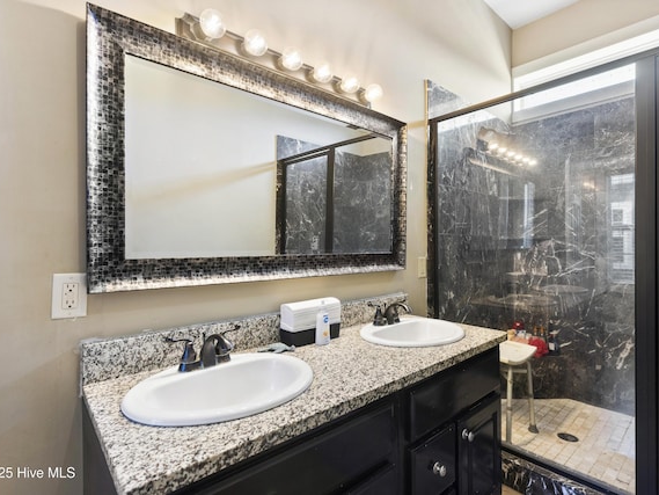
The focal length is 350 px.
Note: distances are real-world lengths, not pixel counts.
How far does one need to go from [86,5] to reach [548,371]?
2699 millimetres

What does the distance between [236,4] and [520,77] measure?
247cm

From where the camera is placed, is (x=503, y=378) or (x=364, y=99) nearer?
(x=364, y=99)

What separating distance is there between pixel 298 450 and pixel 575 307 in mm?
1921

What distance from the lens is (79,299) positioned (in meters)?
1.00

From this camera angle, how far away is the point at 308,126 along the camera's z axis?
4.91 feet

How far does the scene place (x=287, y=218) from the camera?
143 cm

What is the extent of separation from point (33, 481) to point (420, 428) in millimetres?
1065

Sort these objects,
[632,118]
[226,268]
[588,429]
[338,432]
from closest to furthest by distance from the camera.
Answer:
[338,432] → [226,268] → [632,118] → [588,429]

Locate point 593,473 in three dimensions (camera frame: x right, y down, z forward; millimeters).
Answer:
(1280, 1094, 1643)

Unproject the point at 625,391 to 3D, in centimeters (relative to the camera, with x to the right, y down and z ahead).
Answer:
(146, 71, 167)

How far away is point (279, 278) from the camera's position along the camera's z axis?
1.38 metres

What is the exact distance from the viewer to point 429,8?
6.86ft

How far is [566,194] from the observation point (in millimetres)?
1963

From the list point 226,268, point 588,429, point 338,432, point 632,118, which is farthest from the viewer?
point 588,429

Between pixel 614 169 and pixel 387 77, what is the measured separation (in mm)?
1238

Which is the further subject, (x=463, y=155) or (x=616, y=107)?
(x=463, y=155)

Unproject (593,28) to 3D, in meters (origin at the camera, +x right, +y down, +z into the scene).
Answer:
(1.83, -1.51, 2.35)

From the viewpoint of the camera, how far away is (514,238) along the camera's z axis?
2.15 m

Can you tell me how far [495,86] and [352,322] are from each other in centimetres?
221

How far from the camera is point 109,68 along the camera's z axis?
3.34 ft

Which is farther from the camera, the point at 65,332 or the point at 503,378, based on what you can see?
the point at 503,378

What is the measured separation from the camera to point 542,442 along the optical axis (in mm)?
1896
